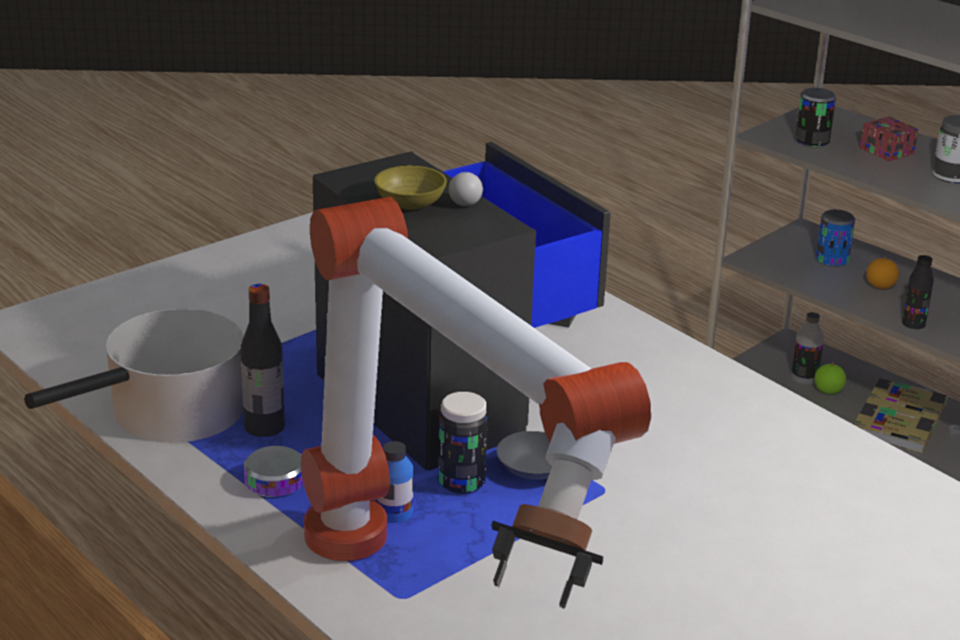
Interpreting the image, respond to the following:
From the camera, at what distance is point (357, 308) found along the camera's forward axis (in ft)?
6.555

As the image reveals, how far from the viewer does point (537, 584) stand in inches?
85.48

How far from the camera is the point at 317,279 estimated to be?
8.296 feet

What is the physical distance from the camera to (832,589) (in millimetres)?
2179

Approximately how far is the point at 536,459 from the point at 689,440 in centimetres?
23.9

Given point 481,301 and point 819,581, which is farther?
point 819,581

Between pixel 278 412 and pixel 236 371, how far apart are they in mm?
86

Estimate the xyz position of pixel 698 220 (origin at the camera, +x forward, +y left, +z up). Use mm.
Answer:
(4619, -603, 275)

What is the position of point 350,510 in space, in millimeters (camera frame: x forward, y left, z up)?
(2188, 169, -249)

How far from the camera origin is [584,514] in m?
2.310

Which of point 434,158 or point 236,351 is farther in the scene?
point 434,158

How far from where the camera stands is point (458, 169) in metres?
2.587

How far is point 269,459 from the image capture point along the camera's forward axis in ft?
7.690

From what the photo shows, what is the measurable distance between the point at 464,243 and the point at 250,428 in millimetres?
450

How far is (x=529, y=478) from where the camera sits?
2.360m

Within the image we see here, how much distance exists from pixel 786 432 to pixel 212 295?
0.992 m

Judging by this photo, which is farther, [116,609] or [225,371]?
[225,371]

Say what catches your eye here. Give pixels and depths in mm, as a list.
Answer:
- bottle [262, 368]: 2401 mm
